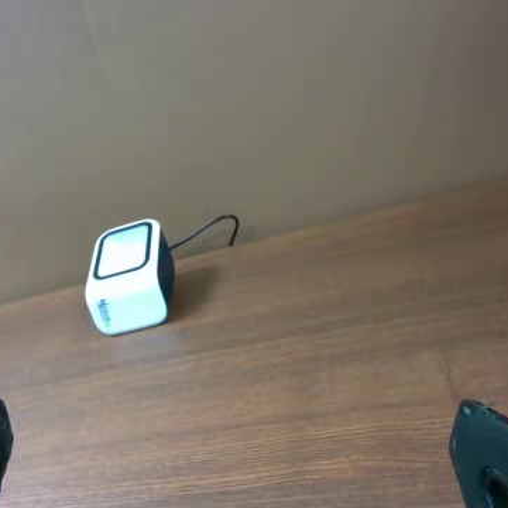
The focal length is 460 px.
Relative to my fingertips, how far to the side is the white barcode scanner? Left by 11.1 cm
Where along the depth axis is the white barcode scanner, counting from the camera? 50.8 cm
